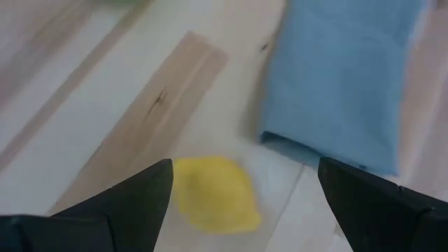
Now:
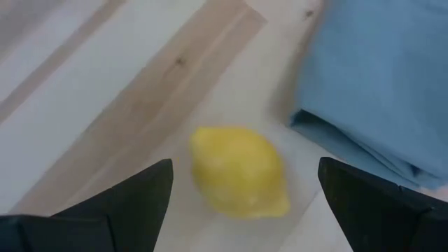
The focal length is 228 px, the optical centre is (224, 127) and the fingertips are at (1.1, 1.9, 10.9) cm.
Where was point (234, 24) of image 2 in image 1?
[203, 63]
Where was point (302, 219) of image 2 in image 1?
[275, 230]
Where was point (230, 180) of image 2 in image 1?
[213, 200]
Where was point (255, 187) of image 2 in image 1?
[234, 204]
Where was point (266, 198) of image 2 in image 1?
[241, 214]
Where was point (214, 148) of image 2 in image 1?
[195, 175]
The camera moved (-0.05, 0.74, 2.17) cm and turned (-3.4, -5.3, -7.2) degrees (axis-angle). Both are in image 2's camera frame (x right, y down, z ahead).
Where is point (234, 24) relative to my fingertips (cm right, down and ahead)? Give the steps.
Match in image 1: (203, 63)
Lens distortion: small
With the camera's turn undone = (203, 63) rotated by (3.4, 5.3, 7.2) degrees = (233, 48)
Parallax in y = 48 - 24 = 24 px
Pixels from centre = 48 - 127 = -79 px
Depth = (focal length * move down - pixels from centre * move ahead) / parallax = (228 * 0.74 - (-79) * 2.17) / 24 = (168.72 - (-171.43)) / 24 = 340.15 / 24 = 14.2 cm
Right of the camera = (x - centre x) * depth / focal length = (234 - 224) * 14.2 / 228 = 0.6 cm
Down from the camera = (y - centre y) * depth / focal length = (24 - 127) * 14.2 / 228 = -6.4 cm
Offset = (right, down, depth) - fingertips = (0.6, -6.4, 14.2) - (1.1, 1.9, 10.9) = (-0.5, -8.3, 3.3) cm
Between the fingers? no
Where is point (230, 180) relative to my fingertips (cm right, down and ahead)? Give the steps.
Match in image 1: (213, 200)
Lens distortion: small
With the camera's turn undone = (213, 200) rotated by (3.4, 5.3, 7.2) degrees = (226, 185)
Parallax in y = 185 - 180 = 5 px, too small to triangulate
Estimated depth: about 12.0 cm
Right of the camera = (x - centre x) * depth / focal length = (230 - 224) * 12.0 / 228 = 0.3 cm
Down from the camera = (y - centre y) * depth / focal length = (180 - 127) * 12.0 / 228 = 2.8 cm
Offset = (right, down, depth) - fingertips = (0.3, 2.8, 12.0) - (1.1, 1.9, 10.9) = (-0.8, 0.9, 1.1) cm
Between the fingers? maybe
